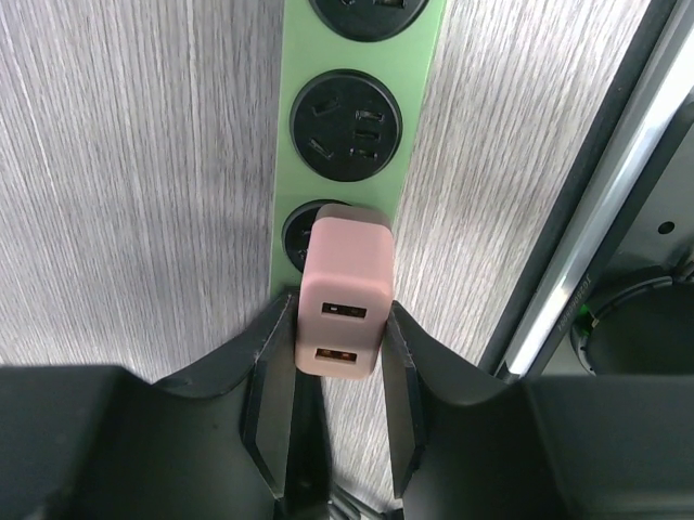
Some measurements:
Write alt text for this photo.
A black gripper holds a pink USB charger over a green power strip on a grey wood-grain surface.
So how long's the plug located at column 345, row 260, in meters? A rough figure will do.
about 0.06m
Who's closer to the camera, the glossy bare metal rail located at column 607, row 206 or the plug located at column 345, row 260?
the plug
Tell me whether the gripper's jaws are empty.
No, they're holding something.
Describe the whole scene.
A black two-fingered gripper grasps a pink charger with two USB ports, at a green power strip with round black sockets. The strip lies on a grey, wood-grained surface. On the right are a shiny metal rail and a dark rounded object beside a grey panel.
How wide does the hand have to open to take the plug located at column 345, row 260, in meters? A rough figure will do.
about 0.03m
